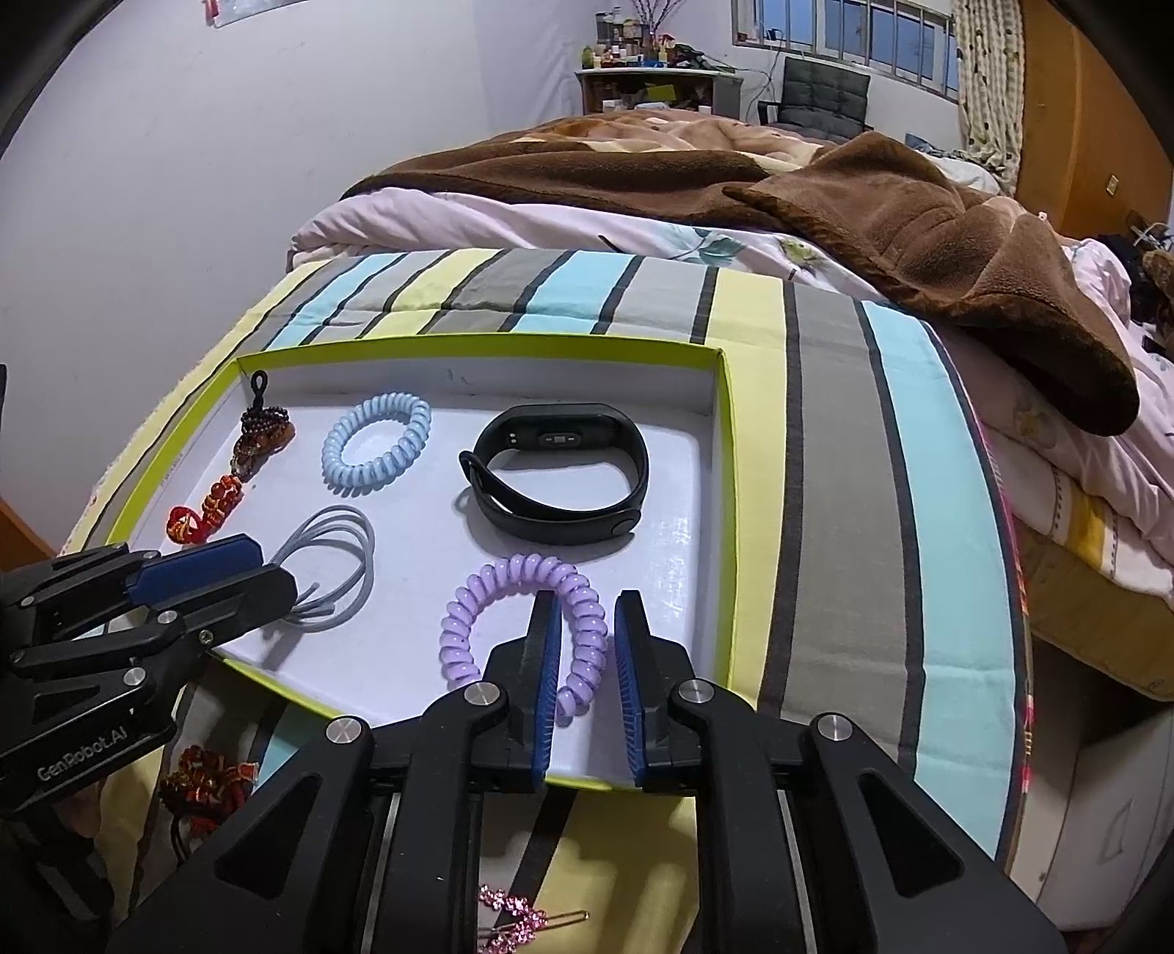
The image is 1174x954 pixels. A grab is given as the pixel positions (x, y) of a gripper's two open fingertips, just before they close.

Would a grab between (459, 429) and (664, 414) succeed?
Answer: No

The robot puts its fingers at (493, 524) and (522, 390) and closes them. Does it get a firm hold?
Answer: No

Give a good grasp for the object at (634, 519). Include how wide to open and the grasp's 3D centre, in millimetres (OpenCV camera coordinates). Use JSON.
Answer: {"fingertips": [[451, 480], [665, 458]], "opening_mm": 81, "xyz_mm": [-10, -9, 166]}

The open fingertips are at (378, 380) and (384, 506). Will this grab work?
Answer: No

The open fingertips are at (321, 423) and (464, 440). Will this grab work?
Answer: Yes

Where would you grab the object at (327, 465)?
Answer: [[330, 418], [437, 475]]

